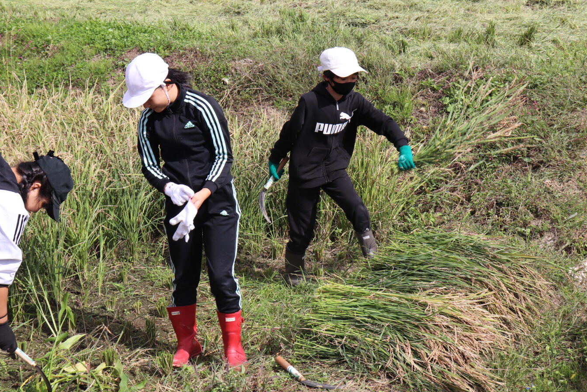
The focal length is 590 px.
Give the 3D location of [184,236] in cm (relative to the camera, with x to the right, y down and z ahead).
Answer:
(-60, 22, 329)

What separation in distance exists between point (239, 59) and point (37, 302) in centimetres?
432

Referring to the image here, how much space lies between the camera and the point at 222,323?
346 cm

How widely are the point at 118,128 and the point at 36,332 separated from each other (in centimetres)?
237

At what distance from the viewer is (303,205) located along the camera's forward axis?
4207 millimetres

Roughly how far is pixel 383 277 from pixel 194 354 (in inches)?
50.2

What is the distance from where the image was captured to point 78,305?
414cm

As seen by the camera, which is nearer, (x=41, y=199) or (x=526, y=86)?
(x=41, y=199)

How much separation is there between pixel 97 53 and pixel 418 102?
4506 mm

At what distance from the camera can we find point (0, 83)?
7.62m

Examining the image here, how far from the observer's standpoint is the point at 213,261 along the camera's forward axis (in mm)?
3333

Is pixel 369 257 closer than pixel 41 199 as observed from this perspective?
No

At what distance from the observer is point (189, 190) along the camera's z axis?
314 cm

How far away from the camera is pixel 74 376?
324 cm

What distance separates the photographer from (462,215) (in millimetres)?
5059

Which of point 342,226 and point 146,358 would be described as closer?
point 146,358

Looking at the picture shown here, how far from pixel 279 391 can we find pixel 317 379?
218mm

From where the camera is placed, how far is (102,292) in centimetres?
430

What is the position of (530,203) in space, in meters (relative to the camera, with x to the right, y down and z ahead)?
(2.03, 0.07, 5.01)

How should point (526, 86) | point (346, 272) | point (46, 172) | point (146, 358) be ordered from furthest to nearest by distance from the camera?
point (526, 86) > point (346, 272) > point (146, 358) > point (46, 172)

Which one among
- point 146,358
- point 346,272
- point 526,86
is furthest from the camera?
point 526,86

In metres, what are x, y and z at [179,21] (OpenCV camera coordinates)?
(-1.72, -2.62, 8.89)

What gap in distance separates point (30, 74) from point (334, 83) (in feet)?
17.9
